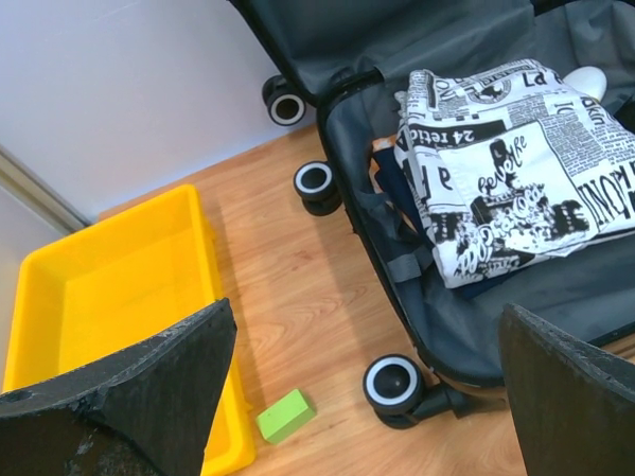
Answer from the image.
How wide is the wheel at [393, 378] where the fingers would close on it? 5.2 cm
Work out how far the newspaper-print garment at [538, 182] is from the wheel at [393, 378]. 22.5 cm
